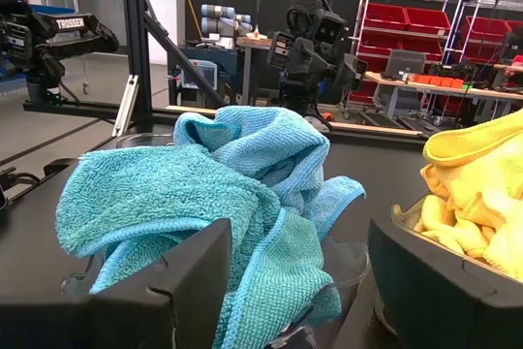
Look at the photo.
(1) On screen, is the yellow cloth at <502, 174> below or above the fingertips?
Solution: Above
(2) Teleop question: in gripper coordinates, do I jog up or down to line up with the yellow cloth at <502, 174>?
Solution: Down
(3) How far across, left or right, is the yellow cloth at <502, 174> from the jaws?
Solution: Right: 185 mm
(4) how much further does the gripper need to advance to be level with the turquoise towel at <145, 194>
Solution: Around 82 mm
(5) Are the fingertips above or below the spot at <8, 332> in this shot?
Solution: Above
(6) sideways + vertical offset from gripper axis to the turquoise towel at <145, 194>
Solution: Left: 89 mm / down: 23 mm
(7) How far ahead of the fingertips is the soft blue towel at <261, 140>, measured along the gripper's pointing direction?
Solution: Around 118 mm
